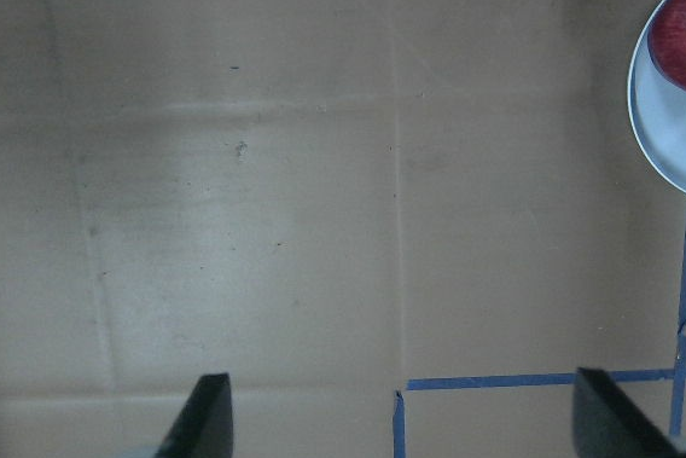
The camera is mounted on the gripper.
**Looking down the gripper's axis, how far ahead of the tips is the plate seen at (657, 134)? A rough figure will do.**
approx. 0.27 metres

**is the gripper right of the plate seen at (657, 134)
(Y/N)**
N

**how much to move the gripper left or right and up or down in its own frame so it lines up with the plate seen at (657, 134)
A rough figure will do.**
right by 0.21 metres and up by 0.07 metres

